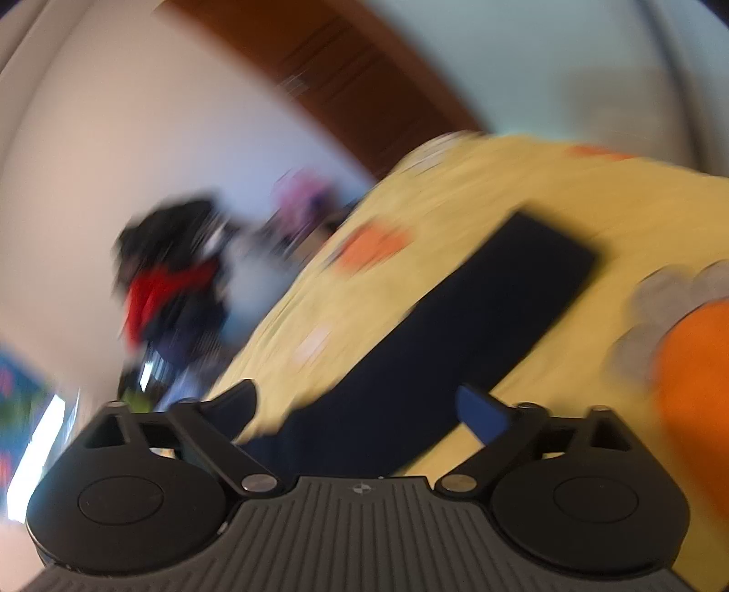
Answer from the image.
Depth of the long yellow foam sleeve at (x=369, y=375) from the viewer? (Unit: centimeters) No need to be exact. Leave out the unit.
Long yellow foam sleeve not visible.
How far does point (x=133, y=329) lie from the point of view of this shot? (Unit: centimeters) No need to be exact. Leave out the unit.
152
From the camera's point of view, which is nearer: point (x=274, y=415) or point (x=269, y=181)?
point (x=274, y=415)
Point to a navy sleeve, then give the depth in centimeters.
(x=479, y=318), 23 centimetres
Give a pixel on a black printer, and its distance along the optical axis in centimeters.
No black printer in this image.
